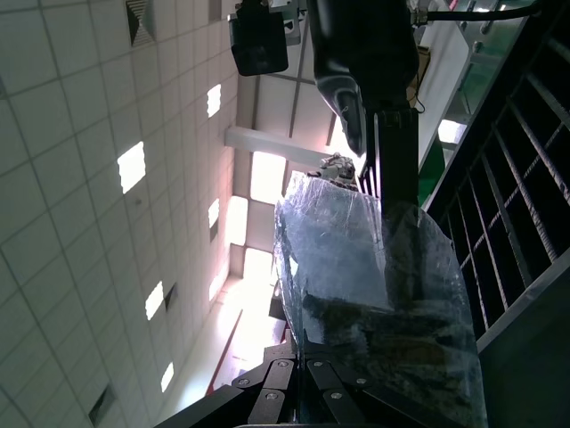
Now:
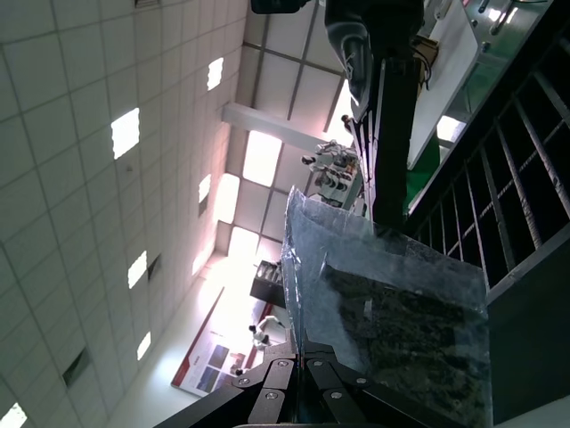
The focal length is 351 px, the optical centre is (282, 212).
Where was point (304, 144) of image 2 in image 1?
[308, 160]
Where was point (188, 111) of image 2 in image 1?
[191, 139]
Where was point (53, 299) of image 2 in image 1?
[74, 338]
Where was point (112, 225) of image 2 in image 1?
[126, 258]
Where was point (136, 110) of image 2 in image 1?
[141, 143]
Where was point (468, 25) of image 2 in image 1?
[456, 29]
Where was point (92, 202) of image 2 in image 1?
[104, 238]
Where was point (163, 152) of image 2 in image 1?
[170, 181]
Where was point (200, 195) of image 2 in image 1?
[210, 220]
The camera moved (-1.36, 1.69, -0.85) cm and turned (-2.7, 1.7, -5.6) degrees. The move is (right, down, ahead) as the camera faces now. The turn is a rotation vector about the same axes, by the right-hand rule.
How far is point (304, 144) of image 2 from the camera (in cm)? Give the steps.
Same point in image 1: (308, 160)
Lens distortion: small
Corrected for the turn = (308, 160) rotated by (2.7, -1.7, 5.6) degrees = (304, 145)
Shift in y = 145 - 144 = 1 px, too small to triangulate
Depth ≈ 777.3 cm
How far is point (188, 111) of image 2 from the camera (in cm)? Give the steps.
Same point in image 1: (191, 139)
Lens distortion: small
Corrected for the turn = (191, 139) rotated by (2.7, -1.7, 5.6) degrees = (187, 112)
Shift in x = 187 - 188 = -1 px, too small to triangulate
Depth ≈ 621.6 cm
